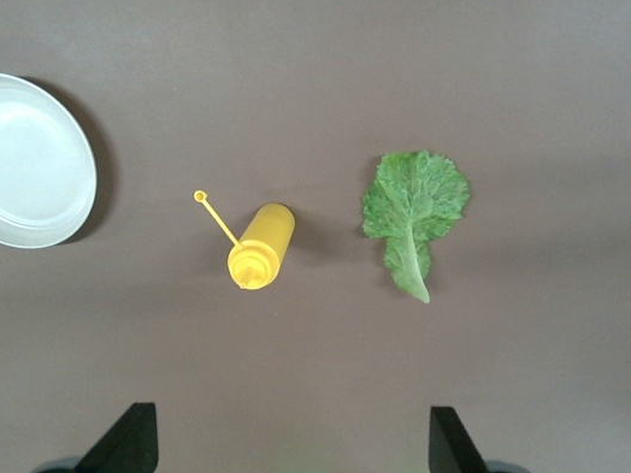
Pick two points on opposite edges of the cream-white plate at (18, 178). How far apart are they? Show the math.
True span ≈ 19.8 cm
Opposite edges: (18, 77), (18, 247)
Apparent span = 247 − 77 = 170 px
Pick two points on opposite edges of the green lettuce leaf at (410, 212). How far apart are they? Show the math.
True span ≈ 13.8 cm
Opposite edges: (389, 267), (433, 154)
Apparent span = √((433 − 389)² + (267 − 154)²) = 121 px
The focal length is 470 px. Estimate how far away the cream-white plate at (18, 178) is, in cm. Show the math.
Depth = focal length × true span ÷ apparent span = 470 × 19.8 ÷ 170 = 54.7 cm
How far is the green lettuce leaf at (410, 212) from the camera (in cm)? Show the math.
Depth = focal length × true span ÷ apparent span = 470 × 13.8 ÷ 121 = 53.6 cm
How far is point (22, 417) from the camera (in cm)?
67.4
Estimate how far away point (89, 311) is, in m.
0.61
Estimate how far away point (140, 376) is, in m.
0.64
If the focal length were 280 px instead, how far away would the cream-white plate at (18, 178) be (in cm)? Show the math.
Depth = focal length × true span ÷ apparent span = 280 × 19.8 ÷ 170 = 32.6 cm
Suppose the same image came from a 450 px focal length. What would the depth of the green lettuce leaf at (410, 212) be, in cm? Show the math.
Depth = focal length × true span ÷ apparent span = 450 × 13.8 ÷ 121 = 51.3 cm
